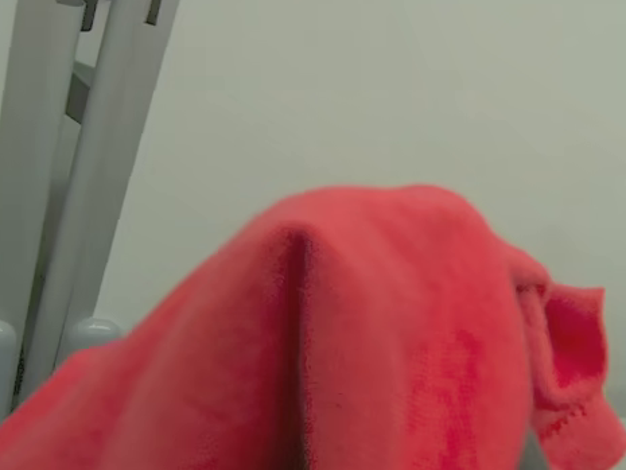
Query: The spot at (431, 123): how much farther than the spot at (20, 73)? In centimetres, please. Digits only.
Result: 11
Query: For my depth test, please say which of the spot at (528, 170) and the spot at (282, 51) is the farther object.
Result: spot at (528, 170)
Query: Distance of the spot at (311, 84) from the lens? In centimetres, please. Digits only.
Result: 50
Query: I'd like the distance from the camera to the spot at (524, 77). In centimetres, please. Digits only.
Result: 55
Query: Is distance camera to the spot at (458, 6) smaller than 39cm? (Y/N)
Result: N.
